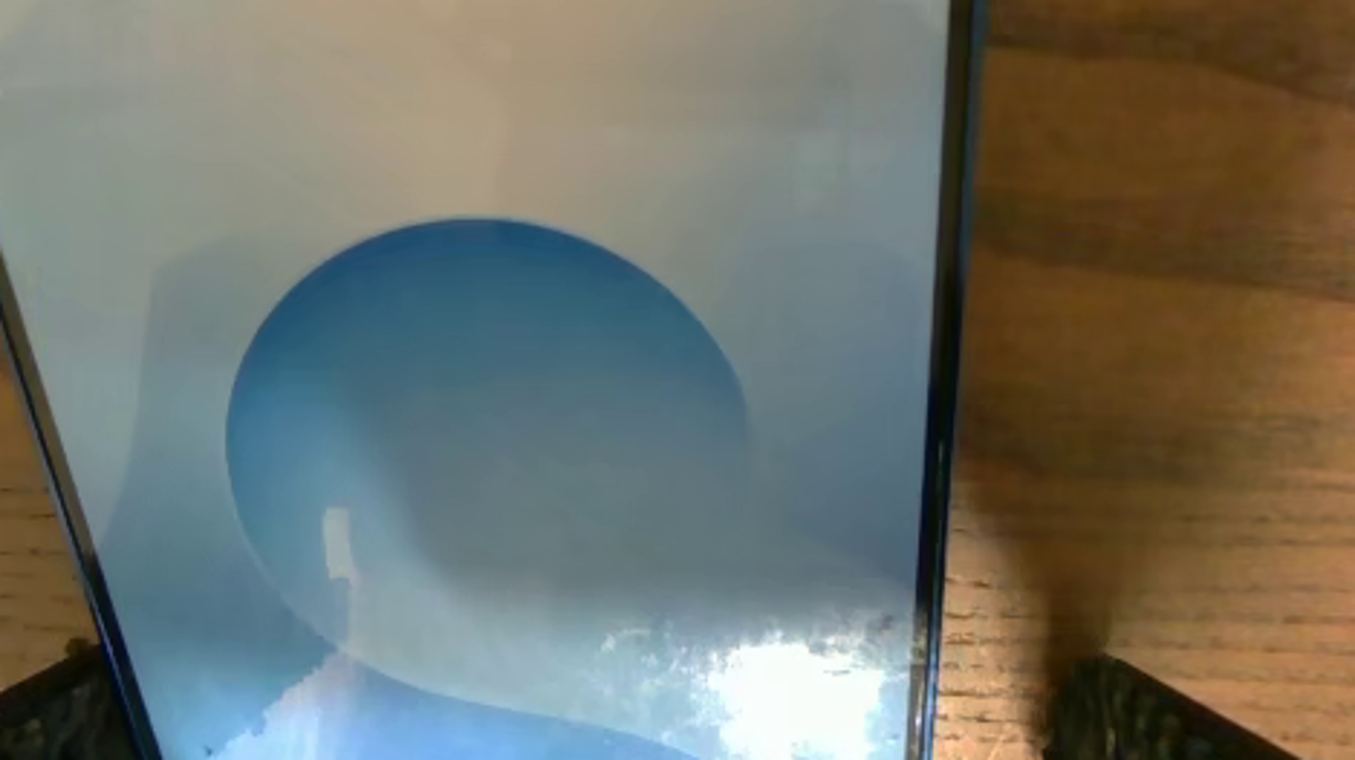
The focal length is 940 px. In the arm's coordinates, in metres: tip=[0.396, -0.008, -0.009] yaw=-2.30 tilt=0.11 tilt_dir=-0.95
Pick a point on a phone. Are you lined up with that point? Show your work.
Phone: at (460, 137)
Where the gripper would land: (601, 703)
Offset right in the picture ≈ -0.012 m
Offset up in the picture ≈ 0.057 m
Picture right, in the arm's axes = (cos(yaw), sin(yaw)) = (cos(-2.30), sin(-2.30)) = (-0.666, -0.746)
Picture up, in the arm's axes = (-sin(yaw), cos(yaw)) = (0.746, -0.666)
Move = offset right × picture right + offset up × picture up = -0.012 × (-0.666, -0.746) + 0.057 × (0.746, -0.666) = (0.051, -0.029) m
New position = tip + move = (0.396, -0.008) + (0.051, -0.029) = (0.447, -0.037) m
Distance to move = √(0.051² + (-0.029)²) = 0.059 m
Lined up (within 0.02 m)? 0.059 ≥ 0.02, so no
